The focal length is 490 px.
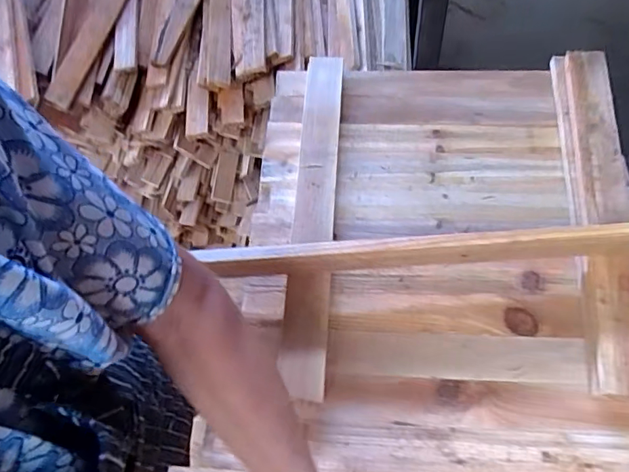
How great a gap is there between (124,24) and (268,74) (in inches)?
15.29

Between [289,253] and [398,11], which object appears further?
[398,11]

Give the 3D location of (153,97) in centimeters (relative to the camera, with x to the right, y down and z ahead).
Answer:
(-37.2, -31.9, 113.2)

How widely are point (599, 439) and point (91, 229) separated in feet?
1.734

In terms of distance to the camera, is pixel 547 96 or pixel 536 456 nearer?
pixel 536 456

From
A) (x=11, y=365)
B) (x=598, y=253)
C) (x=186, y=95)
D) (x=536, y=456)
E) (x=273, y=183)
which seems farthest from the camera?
(x=186, y=95)

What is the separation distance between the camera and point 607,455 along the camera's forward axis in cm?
50.3

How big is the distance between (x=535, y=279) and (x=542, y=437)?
0.586 feet

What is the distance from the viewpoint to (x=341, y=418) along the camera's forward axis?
535 mm

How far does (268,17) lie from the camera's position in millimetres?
1141

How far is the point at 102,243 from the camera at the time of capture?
0.290m

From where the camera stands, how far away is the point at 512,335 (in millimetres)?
566

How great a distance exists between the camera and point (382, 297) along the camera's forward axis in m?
0.598

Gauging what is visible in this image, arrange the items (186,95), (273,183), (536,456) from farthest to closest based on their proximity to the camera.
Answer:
(186,95) > (273,183) > (536,456)

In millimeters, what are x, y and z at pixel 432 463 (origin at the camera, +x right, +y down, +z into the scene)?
(123, 237, 511)

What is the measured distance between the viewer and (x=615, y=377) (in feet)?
1.675

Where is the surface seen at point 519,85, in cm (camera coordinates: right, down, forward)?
(30.3, -22.3, 72.4)

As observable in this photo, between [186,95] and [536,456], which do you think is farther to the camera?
[186,95]

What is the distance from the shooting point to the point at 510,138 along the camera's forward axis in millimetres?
687

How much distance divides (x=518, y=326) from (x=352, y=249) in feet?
0.713

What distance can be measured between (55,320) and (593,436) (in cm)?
52.5

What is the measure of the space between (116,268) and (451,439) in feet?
1.303

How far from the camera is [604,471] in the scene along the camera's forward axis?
1.629ft
